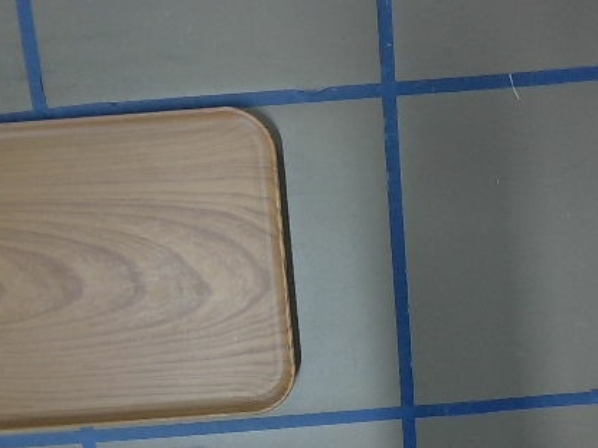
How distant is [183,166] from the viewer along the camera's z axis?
47.8 centimetres

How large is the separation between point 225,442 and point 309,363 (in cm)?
9.0

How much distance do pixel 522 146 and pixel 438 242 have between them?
0.298 ft

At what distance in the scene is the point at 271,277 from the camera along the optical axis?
0.487 metres

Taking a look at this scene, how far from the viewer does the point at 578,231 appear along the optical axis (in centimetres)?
46.8

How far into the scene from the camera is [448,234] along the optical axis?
475 millimetres

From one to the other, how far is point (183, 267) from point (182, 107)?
11.4cm

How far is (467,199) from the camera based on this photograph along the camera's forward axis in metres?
0.470

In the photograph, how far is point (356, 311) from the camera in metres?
0.490

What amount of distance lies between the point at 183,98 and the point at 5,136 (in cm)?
12.8

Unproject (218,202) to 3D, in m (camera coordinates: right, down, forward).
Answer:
(-0.057, -0.015, 0.481)

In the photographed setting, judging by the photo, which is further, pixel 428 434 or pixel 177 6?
pixel 428 434

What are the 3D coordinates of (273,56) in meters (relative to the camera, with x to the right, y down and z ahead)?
(-0.018, -0.116, 0.463)

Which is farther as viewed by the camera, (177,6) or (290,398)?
(290,398)

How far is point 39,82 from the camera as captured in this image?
47.8 cm

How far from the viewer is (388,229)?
478 mm

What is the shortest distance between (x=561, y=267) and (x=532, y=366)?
0.258 feet

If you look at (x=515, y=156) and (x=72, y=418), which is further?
(x=72, y=418)

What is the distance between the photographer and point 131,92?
18.67 inches

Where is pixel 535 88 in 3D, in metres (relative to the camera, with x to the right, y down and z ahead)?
(0.165, -0.095, 0.454)

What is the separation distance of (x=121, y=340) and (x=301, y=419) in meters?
0.146
